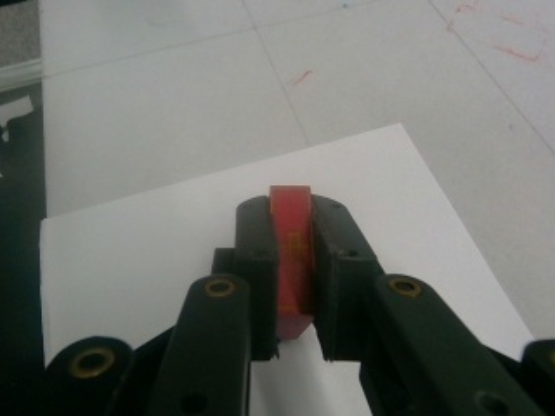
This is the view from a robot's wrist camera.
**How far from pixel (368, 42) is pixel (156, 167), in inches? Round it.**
Around 5 in.

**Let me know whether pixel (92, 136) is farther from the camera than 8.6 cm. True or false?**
True.

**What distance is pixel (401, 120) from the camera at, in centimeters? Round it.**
Approximately 16 cm.

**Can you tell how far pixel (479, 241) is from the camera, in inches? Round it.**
It's about 5 in away.

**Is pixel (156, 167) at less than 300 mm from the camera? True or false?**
True.

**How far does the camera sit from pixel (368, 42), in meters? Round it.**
Looks like 0.19 m.

